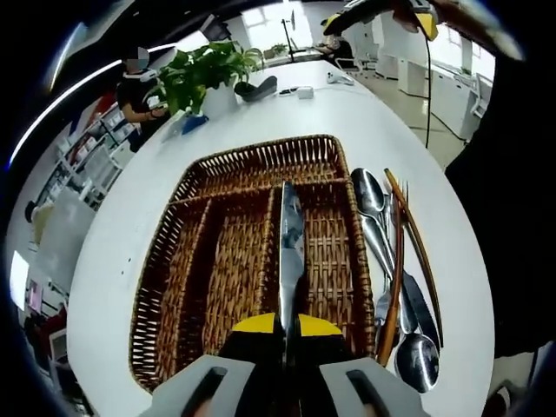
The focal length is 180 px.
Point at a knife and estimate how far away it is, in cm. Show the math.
Position in the image: (290, 253)
Endpoints: (280, 263), (304, 263)
Size in pixels = 304 - 280 = 24 px
True size ≈ 1.8 cm
Depth = focal length * true size / size in pixels = 180 * 1.8 / 24 = 13.5 cm
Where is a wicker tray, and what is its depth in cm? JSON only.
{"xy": [228, 261], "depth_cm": 21.5}
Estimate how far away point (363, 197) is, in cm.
20.3
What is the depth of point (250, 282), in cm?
19.3
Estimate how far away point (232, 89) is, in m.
0.51
